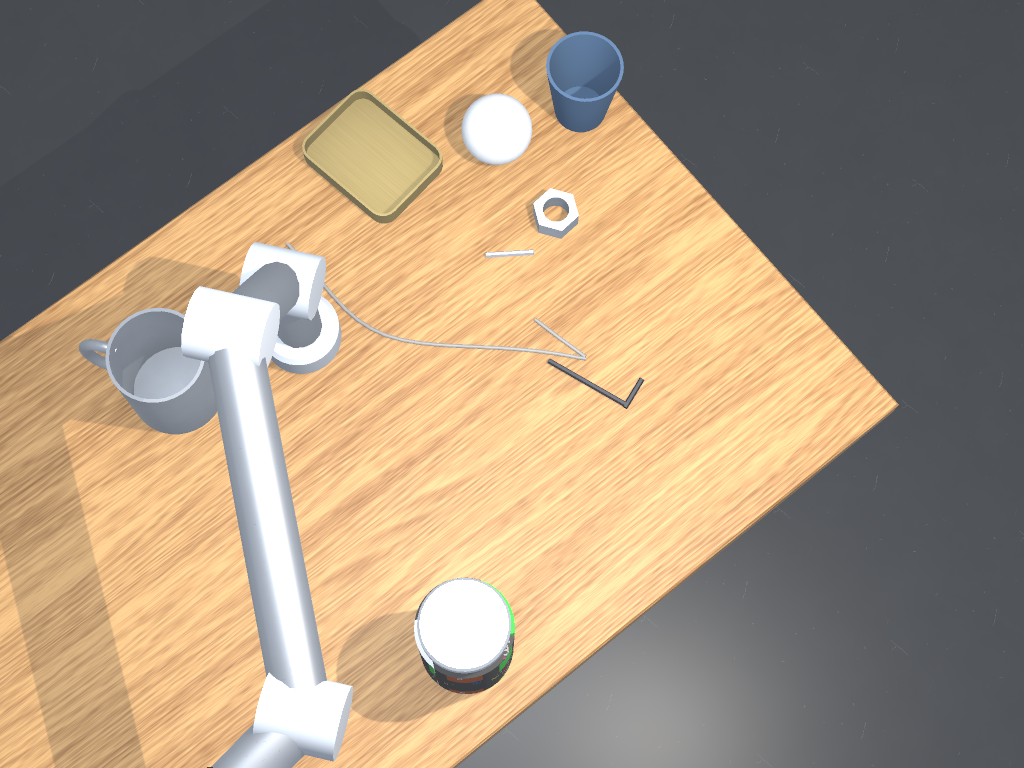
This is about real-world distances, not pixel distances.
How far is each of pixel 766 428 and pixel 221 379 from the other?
1.764 feet

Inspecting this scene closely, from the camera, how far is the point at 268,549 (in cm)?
119.7

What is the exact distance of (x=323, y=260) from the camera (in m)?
1.39

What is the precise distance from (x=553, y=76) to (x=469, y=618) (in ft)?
1.75

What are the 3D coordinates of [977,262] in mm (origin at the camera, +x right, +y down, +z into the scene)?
(649, -169, 2317)

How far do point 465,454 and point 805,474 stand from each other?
0.31 m

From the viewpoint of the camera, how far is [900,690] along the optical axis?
2148mm

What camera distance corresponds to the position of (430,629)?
4.327 ft

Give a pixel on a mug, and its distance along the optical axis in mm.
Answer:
(156, 371), 1524 mm

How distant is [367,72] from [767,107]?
576 mm

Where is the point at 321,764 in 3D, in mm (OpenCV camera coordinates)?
(-164, 327, 1429)

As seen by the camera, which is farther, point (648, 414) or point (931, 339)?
point (931, 339)

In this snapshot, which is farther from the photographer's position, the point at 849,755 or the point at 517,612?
the point at 849,755

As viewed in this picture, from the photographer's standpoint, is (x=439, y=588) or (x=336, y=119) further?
(x=336, y=119)

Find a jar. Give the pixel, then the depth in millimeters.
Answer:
(465, 635), 1318 millimeters

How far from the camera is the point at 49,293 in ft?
7.52

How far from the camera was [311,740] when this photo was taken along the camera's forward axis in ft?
3.85

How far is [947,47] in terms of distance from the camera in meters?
2.41

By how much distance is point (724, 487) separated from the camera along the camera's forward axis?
150.2 centimetres
